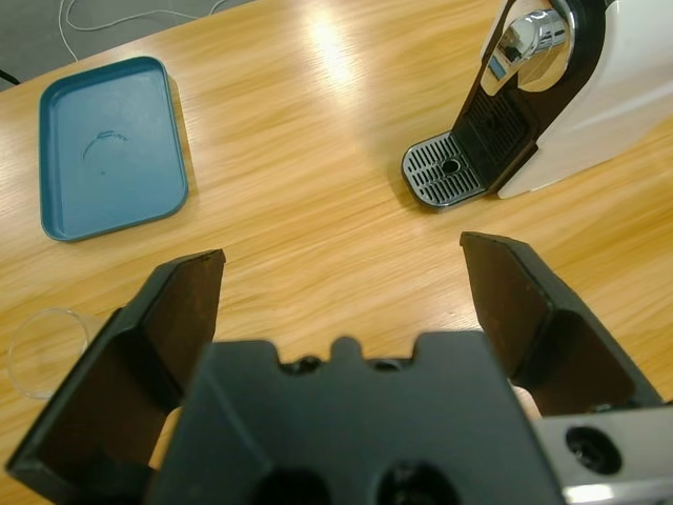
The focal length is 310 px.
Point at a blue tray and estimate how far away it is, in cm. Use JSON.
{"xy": [110, 155], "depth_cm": 38.3}
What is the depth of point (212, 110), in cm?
40.2
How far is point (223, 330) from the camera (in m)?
0.335
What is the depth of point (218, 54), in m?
0.424
